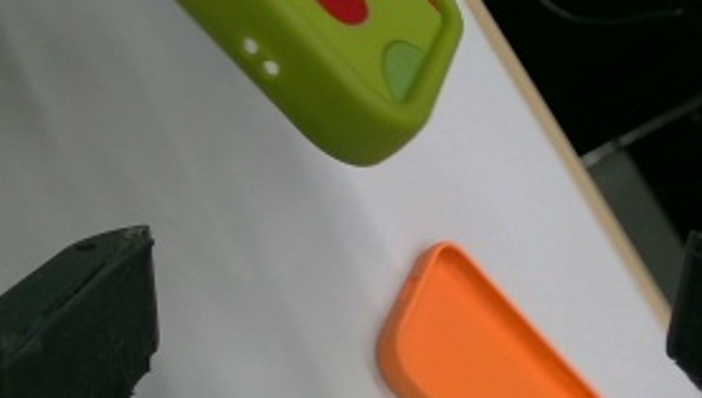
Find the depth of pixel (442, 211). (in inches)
10.6
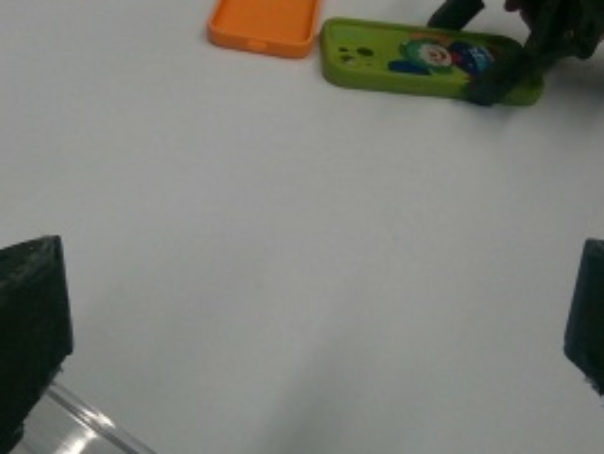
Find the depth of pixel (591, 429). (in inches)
8.1
